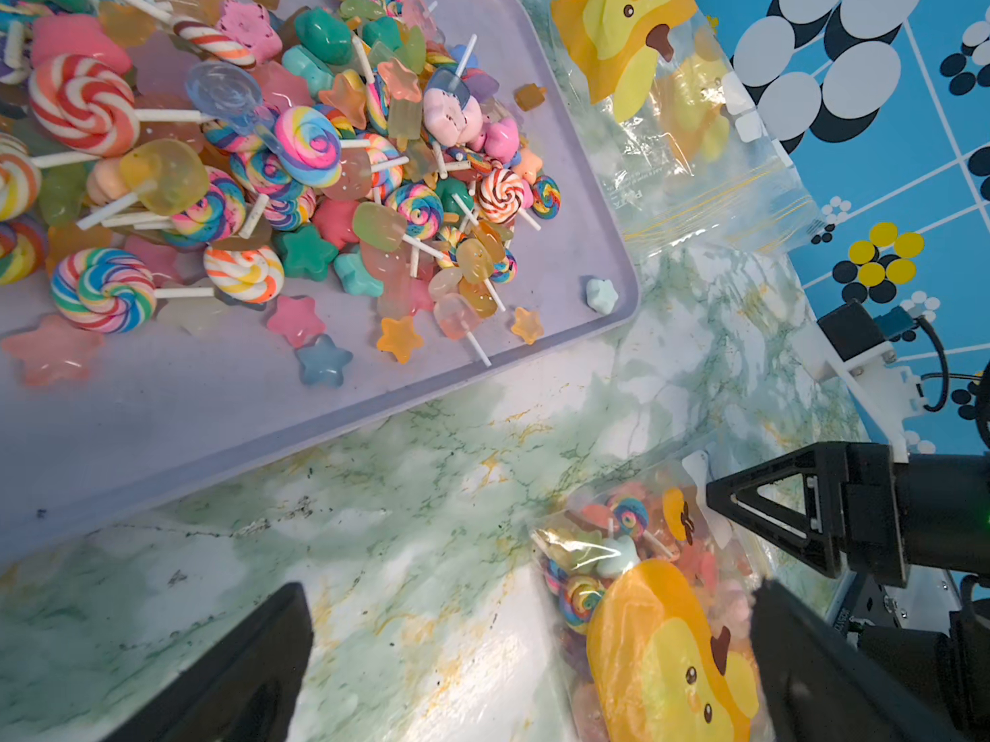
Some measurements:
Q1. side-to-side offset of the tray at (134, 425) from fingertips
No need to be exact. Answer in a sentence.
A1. The lateral offset of the tray at (134, 425) from the gripper fingertips is 0.13 meters to the left.

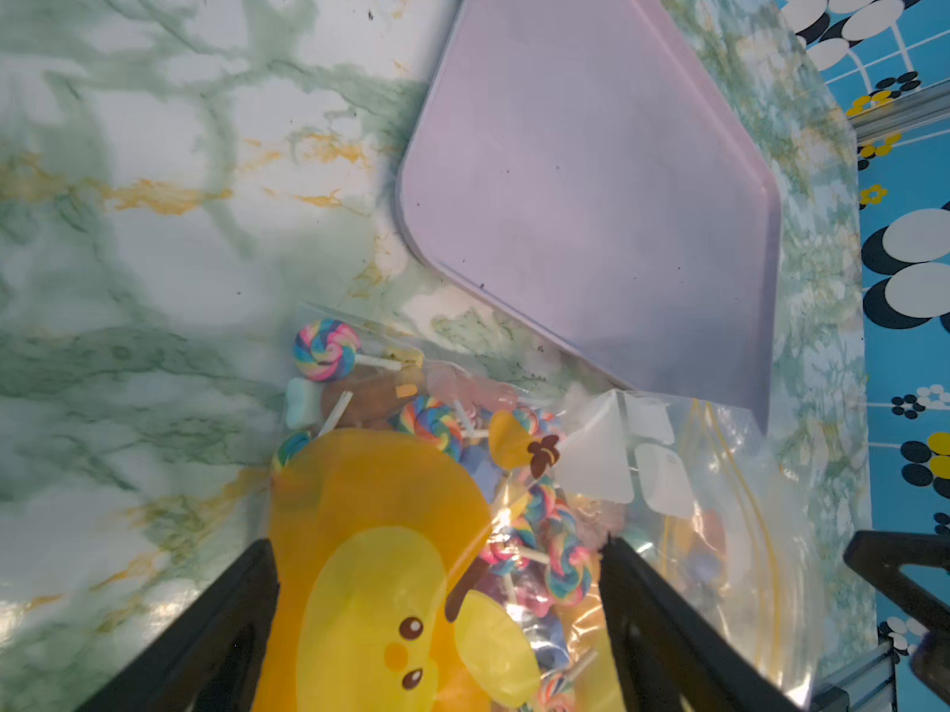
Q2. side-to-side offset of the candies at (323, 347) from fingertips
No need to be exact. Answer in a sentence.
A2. The lateral offset of the candies at (323, 347) from the gripper fingertips is 0.04 meters to the left.

